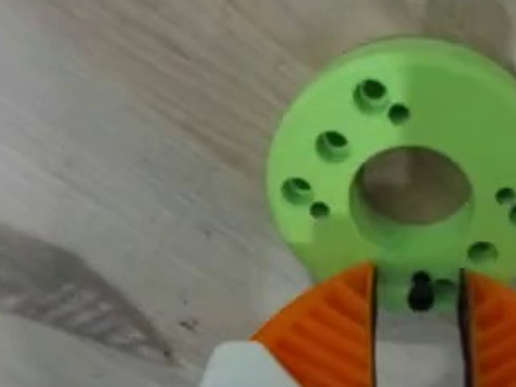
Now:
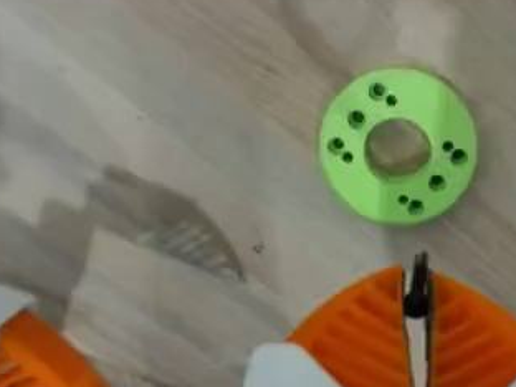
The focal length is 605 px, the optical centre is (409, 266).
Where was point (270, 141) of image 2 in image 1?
[189, 170]
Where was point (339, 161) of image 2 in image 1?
[305, 214]
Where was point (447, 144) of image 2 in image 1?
[504, 192]
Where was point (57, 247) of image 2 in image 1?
out of view
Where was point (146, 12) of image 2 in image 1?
out of view
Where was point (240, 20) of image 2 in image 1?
out of view
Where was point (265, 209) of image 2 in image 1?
[194, 271]
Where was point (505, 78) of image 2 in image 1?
out of view
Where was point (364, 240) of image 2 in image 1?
hidden
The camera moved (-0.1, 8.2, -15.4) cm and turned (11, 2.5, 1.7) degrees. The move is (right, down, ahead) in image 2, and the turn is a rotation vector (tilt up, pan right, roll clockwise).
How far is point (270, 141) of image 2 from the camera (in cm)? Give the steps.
In image 1: (189, 170)
Lens distortion: small
With the camera's turn undone = (189, 170) rotated by (-11, -2.5, -1.7) degrees = (160, 293)
Disparity in y = 293 - 141 = 152 px
Pixels from centre = 293 - 266 = 27 px
Depth = (focal length · move down - pixels from centre · move ahead) / disparity = (605 · 8.2 - 27 · (-15.4)) / 152 = (4961 - (-415.8)) / 152 = 5376.8 / 152 = 35.4 cm
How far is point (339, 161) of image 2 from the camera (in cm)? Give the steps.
In image 1: (305, 214)
Lens distortion: small
With the camera's turn undone = (305, 214) rotated by (-11, -2.5, -1.7) degrees = (277, 334)
Disparity in y = 334 - 161 = 173 px
Pixels from centre = 334 - 266 = 68 px
Depth = (focal length · move down - pixels from centre · move ahead) / disparity = (605 · 8.2 - 68 · (-15.4)) / 173 = (4961 - (-1047.2)) / 173 = 6008.2 / 173 = 34.7 cm
